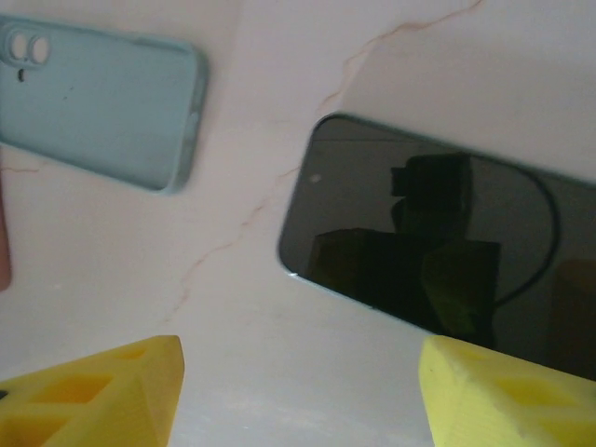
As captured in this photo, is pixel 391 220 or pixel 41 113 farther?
pixel 41 113

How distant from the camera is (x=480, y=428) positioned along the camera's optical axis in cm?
6.5

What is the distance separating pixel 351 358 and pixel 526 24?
5.80 inches

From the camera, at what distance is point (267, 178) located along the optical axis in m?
0.169

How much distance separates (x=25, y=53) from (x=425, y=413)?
11.22 inches

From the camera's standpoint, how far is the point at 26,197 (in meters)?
0.226

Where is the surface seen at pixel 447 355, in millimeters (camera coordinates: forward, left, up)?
(80, -33, -29)

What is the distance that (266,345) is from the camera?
0.176m

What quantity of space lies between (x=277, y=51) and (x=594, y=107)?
12.4cm

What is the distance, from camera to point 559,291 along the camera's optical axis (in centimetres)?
12.6

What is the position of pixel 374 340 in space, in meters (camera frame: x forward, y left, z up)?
(0.158, -0.034, -0.051)

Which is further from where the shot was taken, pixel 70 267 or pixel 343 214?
pixel 70 267

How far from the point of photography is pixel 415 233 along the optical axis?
0.140 meters

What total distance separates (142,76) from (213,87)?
4.3 cm

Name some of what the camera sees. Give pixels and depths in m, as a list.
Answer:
- phone [438, 252]: 0.138 m
- bench [280, 75]: 0.163 m

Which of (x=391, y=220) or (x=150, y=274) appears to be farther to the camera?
(x=150, y=274)

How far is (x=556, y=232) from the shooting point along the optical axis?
0.409 feet

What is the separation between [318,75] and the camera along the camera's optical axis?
0.158m
